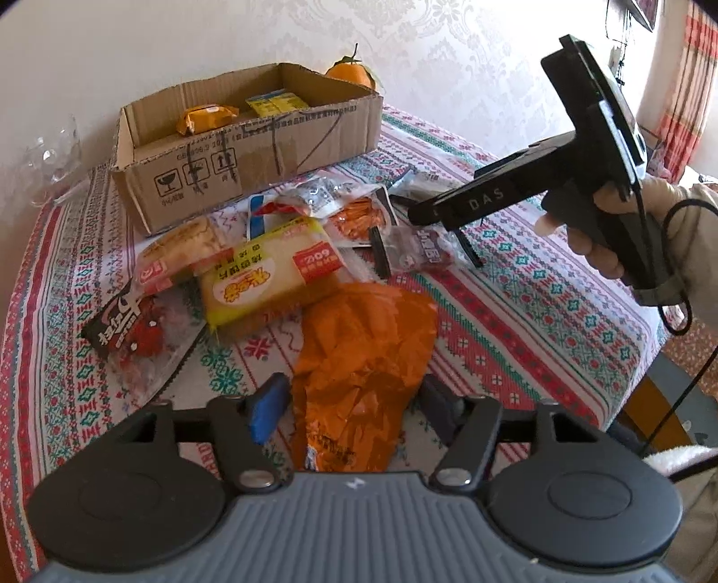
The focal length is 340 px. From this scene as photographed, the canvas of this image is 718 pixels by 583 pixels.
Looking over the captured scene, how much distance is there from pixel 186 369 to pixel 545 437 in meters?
0.175

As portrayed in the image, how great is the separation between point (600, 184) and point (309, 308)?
185 millimetres

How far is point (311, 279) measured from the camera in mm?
177

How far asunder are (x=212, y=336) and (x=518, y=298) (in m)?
0.197

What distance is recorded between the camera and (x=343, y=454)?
0.400 feet

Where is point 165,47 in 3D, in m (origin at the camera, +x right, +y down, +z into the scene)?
(-0.262, -0.350, 0.304)

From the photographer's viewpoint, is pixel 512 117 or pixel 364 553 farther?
pixel 512 117

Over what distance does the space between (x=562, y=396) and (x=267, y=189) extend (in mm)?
283

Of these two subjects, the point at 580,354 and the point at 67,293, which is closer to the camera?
the point at 580,354

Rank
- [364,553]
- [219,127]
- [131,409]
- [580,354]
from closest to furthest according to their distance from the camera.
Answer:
[364,553] < [131,409] < [580,354] < [219,127]

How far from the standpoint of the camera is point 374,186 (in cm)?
26.4

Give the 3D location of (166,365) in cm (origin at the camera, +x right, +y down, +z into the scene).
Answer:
(-9.9, 3.4, 15.3)

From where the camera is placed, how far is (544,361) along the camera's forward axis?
17.5 cm

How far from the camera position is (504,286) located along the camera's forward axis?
0.214m

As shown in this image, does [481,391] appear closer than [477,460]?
No

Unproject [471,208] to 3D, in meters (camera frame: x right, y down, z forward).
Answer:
(0.070, -0.056, 0.190)

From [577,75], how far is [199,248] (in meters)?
0.230

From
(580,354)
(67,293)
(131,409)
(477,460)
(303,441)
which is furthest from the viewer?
(67,293)

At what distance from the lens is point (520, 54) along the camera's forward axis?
2.155ft

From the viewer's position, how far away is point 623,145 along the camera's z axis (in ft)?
0.361

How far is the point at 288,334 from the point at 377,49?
22.53 inches

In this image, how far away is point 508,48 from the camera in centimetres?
62.3

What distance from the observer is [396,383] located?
137 millimetres
